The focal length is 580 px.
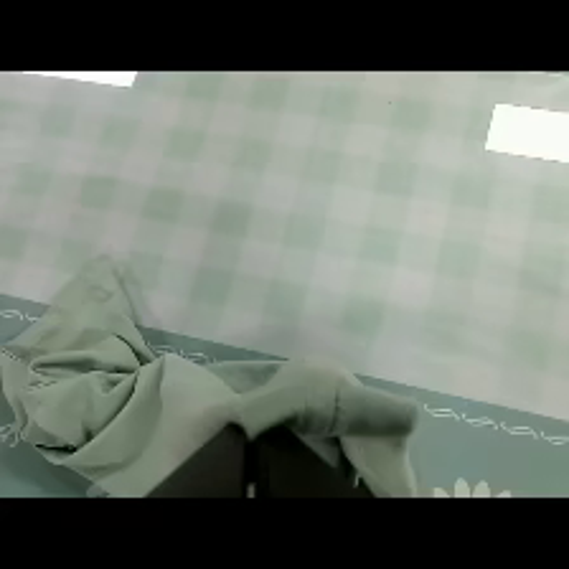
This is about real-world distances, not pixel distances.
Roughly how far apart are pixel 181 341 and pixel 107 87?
13.11 inches

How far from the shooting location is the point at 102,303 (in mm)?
619

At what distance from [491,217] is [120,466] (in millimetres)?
439

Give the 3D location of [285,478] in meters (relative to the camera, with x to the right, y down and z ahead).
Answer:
(0.010, 0.040, 0.143)

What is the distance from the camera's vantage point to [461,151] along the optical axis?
62.2 centimetres

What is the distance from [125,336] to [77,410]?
9.5 centimetres

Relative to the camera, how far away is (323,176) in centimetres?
63.2

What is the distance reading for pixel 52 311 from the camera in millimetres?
616

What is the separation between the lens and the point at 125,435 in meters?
0.515

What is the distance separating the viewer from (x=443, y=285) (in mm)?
581

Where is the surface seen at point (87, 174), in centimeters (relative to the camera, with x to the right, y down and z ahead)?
(-18.2, -16.4, 66.8)

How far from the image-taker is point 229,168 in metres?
0.648

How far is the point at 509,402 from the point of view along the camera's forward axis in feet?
1.767

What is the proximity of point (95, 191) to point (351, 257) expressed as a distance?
0.297 meters

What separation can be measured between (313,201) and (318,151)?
0.205ft

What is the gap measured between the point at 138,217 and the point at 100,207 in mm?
47

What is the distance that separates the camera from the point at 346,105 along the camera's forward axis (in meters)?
0.654

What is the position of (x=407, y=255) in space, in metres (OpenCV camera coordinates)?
(0.165, -0.063, 0.595)
